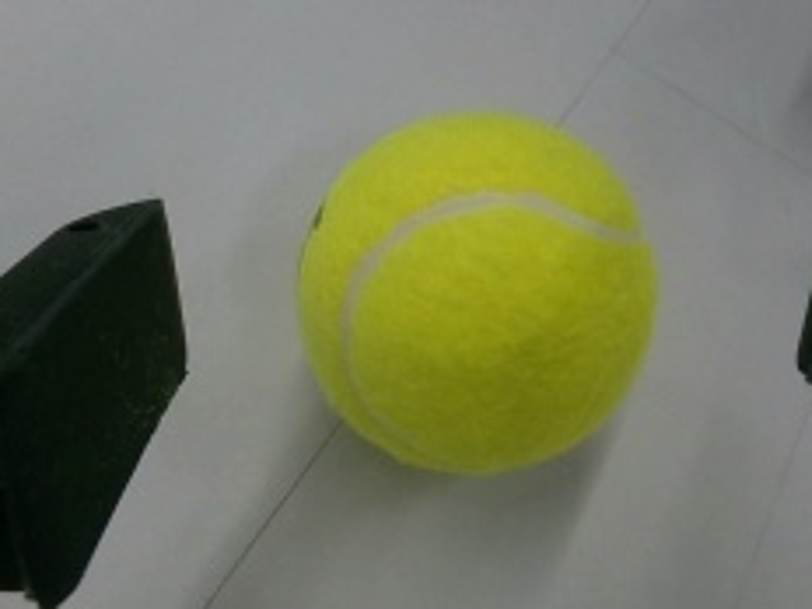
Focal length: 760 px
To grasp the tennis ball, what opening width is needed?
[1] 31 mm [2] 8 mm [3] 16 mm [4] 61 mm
4

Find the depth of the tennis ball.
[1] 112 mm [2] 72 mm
1

